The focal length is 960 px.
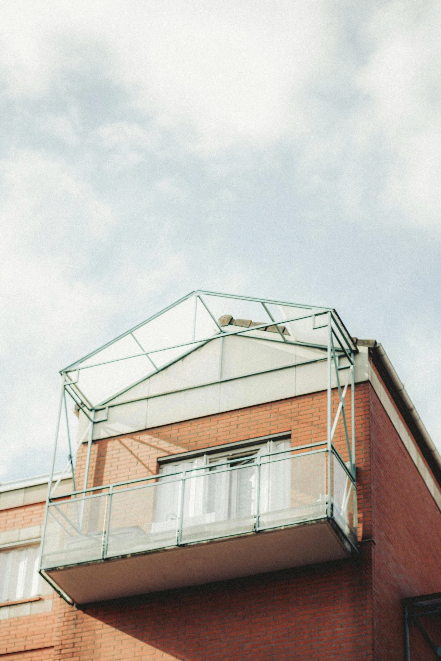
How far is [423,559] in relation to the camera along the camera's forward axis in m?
16.6

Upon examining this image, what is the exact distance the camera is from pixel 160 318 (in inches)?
669

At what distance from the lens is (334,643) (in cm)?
1330

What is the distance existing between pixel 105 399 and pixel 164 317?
1957 millimetres

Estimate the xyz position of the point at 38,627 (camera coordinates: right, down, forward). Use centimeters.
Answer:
(-330, 537, 1725)

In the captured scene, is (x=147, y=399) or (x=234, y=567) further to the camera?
(x=147, y=399)

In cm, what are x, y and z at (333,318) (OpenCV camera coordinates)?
(187, -19, 1571)

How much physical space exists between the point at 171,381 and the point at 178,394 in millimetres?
343

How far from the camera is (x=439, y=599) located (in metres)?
14.8

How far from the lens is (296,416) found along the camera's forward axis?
51.7 ft

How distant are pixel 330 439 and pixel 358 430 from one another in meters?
1.55

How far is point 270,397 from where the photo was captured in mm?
16153

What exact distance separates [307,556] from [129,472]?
3.94m

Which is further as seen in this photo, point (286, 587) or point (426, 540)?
point (426, 540)

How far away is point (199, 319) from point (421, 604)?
6063 millimetres

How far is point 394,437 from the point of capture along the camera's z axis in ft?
54.1

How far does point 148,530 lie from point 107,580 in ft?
3.41

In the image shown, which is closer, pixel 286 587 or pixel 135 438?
pixel 286 587

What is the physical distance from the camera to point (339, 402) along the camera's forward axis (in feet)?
50.4

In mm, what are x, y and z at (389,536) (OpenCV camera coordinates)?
(2661, 3245, 14988)

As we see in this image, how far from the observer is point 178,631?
47.5 feet
